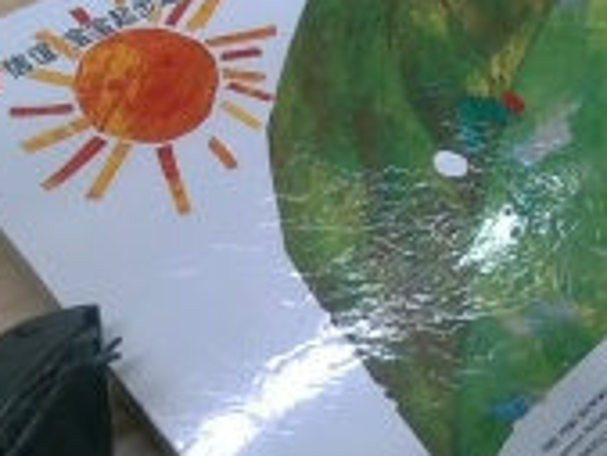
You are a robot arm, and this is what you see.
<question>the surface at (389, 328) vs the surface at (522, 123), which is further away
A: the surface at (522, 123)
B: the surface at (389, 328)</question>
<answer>A</answer>
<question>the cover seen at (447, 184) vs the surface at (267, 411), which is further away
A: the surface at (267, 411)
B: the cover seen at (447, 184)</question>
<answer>B</answer>
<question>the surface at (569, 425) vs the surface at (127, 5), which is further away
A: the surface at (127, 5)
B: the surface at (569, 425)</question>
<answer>A</answer>
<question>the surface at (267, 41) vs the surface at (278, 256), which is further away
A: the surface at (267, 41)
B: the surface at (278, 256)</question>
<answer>A</answer>
